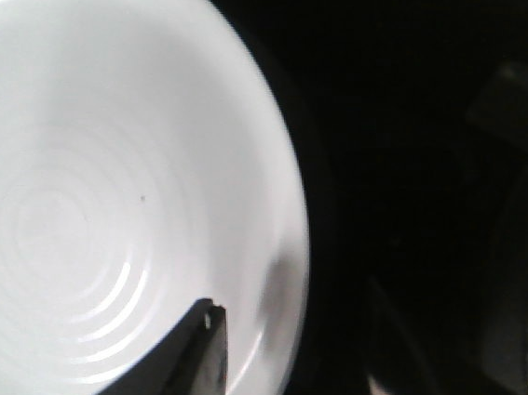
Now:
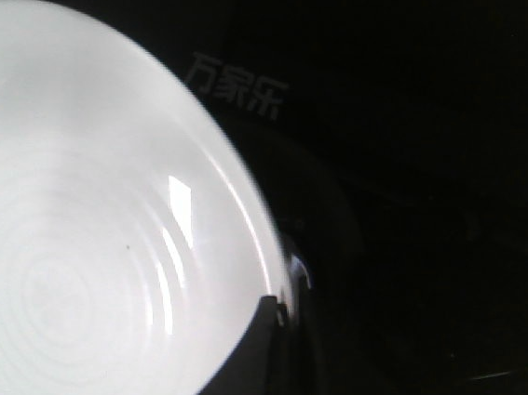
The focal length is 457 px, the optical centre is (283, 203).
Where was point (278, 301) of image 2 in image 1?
on the gripper
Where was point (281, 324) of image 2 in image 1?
on the gripper
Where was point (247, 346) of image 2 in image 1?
on the gripper
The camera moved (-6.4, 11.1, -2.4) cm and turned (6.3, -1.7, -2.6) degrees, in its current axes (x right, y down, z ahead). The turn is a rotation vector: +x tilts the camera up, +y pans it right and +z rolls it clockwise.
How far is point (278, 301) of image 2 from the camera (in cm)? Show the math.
Same point in image 1: it moves with the camera, so can't triangulate
Estimated depth ~ 10.8 cm
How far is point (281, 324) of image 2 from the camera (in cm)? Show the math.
Same point in image 1: it moves with the camera, so can't triangulate
Estimated depth ~ 9.6 cm
